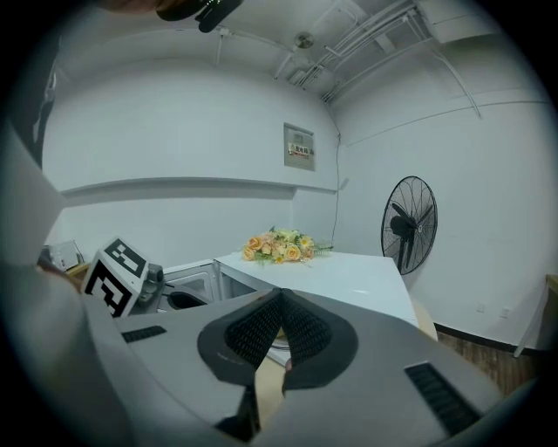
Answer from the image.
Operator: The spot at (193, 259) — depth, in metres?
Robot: 1.138 m, roughly.
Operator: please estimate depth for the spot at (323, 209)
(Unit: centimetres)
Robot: 172.0 cm, roughly.
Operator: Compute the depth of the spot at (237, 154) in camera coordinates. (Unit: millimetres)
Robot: About 1139 mm.
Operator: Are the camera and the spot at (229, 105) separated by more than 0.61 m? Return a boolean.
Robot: true
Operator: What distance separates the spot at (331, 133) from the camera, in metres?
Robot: 1.701 m from the camera.
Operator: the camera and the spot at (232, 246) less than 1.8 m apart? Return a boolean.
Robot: true
